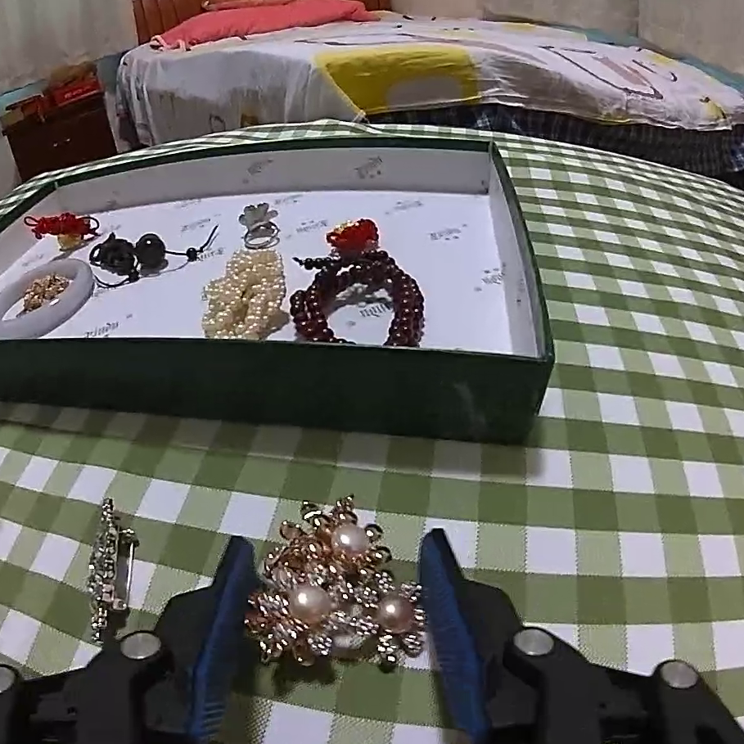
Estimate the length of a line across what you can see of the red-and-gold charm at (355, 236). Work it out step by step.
Real size ≈ 2.5 cm
Edges: (329, 245), (378, 230)
Size in the image = √((378 − 329)² + (245 − 230)²) = 51 px
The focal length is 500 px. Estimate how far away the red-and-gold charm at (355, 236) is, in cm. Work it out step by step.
Depth = focal length × real size ÷ size in the image = 500 × 2.5 ÷ 51 = 24.5 cm
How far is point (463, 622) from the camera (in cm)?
8.6
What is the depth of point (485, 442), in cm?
15.3
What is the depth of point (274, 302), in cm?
19.6
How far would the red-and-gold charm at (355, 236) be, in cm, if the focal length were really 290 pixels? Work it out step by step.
Depth = focal length × real size ÷ size in the image = 290 × 2.5 ÷ 51 = 14.2 cm
